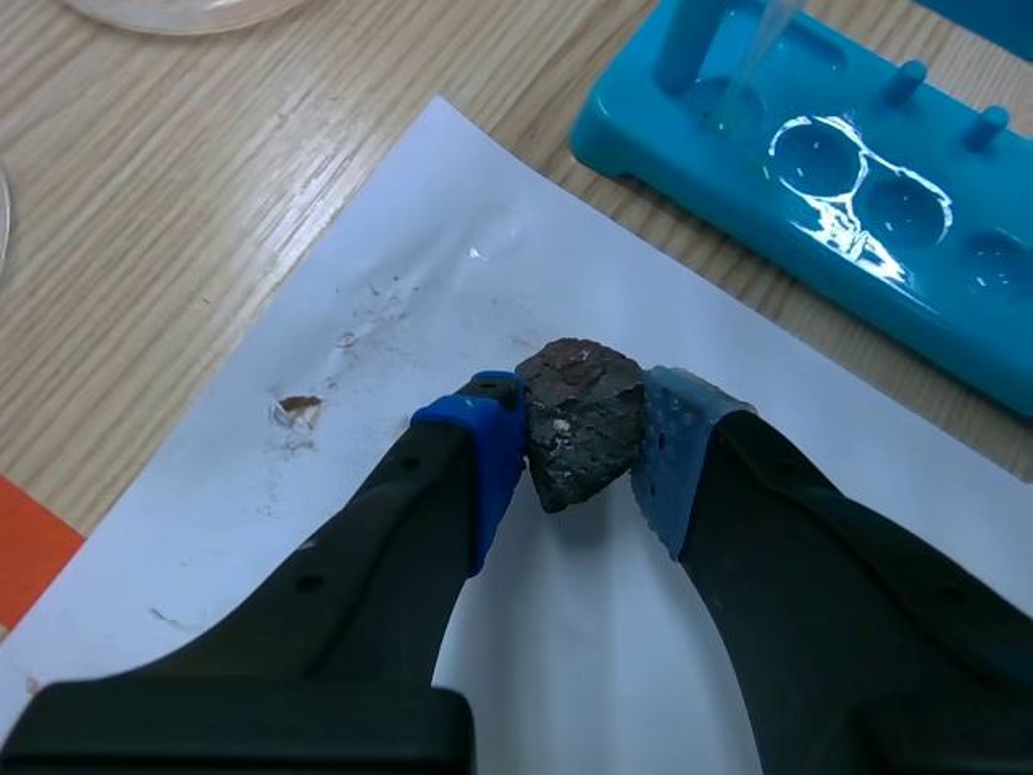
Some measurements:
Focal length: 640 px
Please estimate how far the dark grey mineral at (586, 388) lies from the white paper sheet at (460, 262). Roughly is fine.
38 mm
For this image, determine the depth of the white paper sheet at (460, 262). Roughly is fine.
134 mm
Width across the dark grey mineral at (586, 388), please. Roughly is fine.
24 mm
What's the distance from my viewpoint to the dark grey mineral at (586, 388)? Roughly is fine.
129 mm
